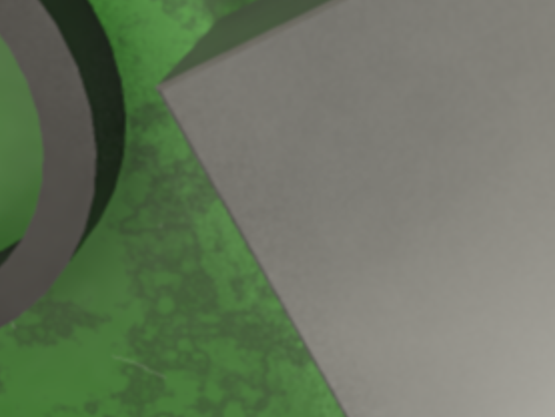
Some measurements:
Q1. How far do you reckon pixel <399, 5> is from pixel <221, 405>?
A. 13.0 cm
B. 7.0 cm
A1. A

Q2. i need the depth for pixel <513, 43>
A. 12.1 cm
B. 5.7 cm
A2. A

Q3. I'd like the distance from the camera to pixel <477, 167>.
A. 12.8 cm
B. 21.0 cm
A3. A

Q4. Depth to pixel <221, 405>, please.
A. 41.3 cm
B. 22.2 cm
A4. B

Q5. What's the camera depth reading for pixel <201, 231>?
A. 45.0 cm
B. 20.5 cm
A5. B

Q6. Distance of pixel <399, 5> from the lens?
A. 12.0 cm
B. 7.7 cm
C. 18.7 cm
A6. A

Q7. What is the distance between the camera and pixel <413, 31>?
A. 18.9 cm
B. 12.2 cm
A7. B

